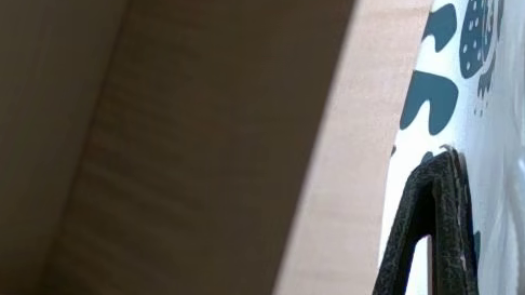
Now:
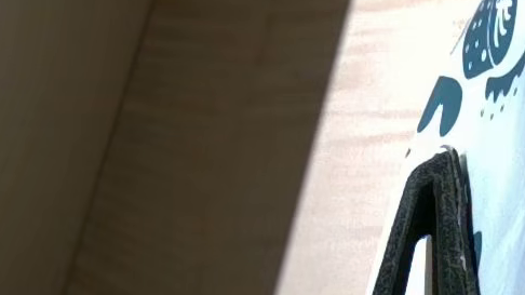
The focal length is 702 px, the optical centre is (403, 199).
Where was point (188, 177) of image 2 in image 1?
[214, 51]
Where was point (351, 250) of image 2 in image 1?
[391, 123]
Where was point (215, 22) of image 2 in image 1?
out of view
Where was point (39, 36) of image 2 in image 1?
out of view
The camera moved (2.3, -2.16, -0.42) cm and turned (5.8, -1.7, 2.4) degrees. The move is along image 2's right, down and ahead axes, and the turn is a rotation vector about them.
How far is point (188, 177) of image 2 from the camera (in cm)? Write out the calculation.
In image 1: (214, 51)
Lens distortion: small
Corrected for the turn = (214, 51) rotated by (-5.8, 1.7, -2.4) degrees = (234, 132)
Parallax in x = 234 - 188 = 46 px
Pixels from centre = 234 - 403 = -169 px
Depth = (focal length · move right - pixels from centre · move ahead) / parallax = (702 · 2.3 - (-169) · (-0.42)) / 46 = (1614.6 - 70.98) / 46 = 1543.62 / 46 = 33.6 cm
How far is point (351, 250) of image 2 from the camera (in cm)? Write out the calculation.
In image 1: (391, 123)
Lens distortion: small
Corrected for the turn = (391, 123) rotated by (-5.8, 1.7, -2.4) degrees = (410, 194)
Parallax in x = 410 - 351 = 59 px
Pixels from centre = 410 - 403 = 7 px
Depth = (focal length · move right - pixels from centre · move ahead) / parallax = (702 · 2.3 - 7 · (-0.42)) / 59 = (1614.6 - (-2.94)) / 59 = 1617.54 / 59 = 27.4 cm
